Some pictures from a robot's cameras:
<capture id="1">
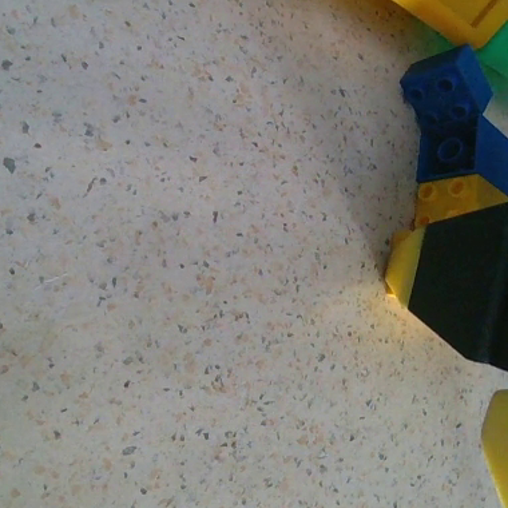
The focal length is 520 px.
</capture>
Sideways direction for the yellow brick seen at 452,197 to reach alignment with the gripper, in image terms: left.
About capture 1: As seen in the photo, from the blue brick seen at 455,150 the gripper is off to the left.
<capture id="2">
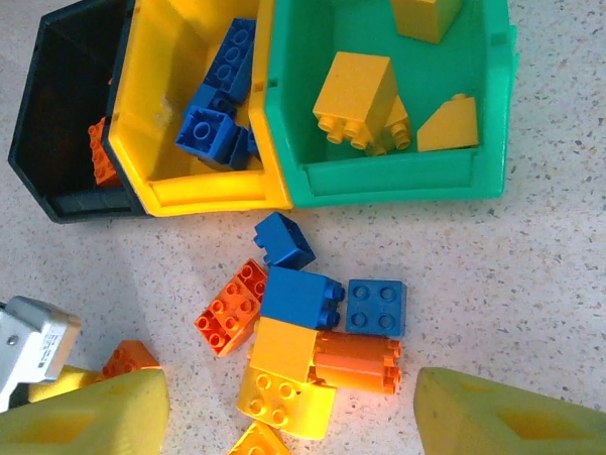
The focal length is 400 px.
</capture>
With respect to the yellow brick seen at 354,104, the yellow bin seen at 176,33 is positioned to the left in the frame.
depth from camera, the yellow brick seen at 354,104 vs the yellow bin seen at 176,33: closer
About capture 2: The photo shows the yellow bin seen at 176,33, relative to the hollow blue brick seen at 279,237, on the left.
